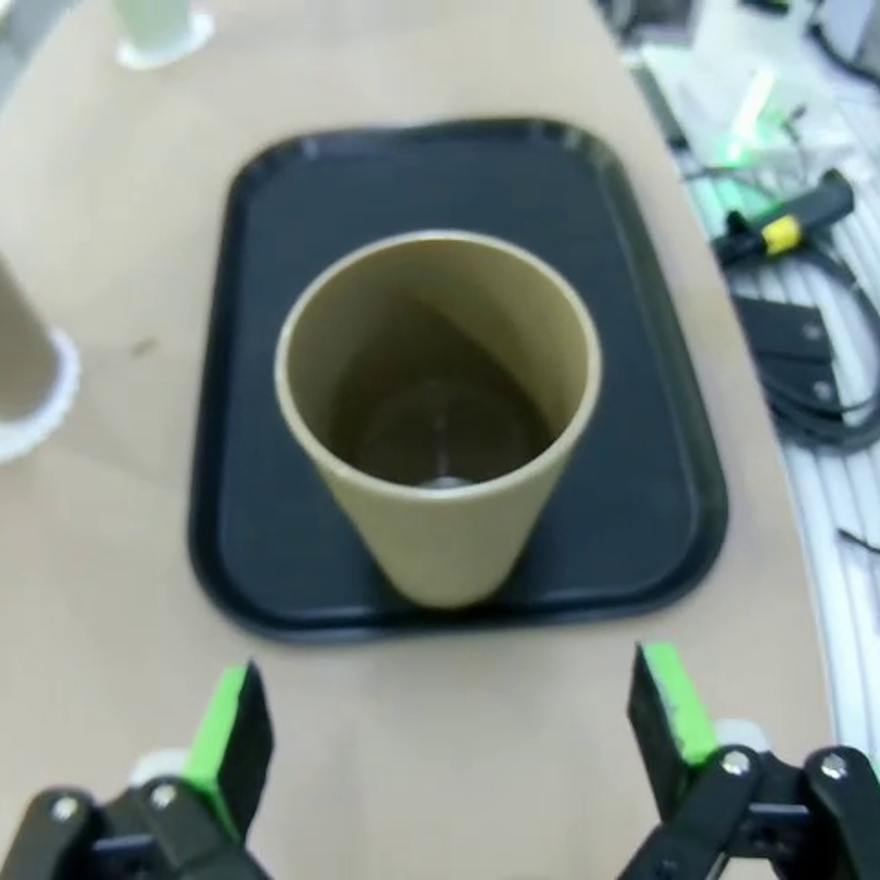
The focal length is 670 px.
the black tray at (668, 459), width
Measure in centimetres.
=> Approx. 26.5 centimetres.
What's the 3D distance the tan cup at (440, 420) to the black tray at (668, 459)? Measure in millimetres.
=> Approx. 128 millimetres.
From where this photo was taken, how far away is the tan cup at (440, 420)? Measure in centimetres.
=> Approx. 28.1 centimetres.
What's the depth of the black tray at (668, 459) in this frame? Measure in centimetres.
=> Approx. 32.2 centimetres.
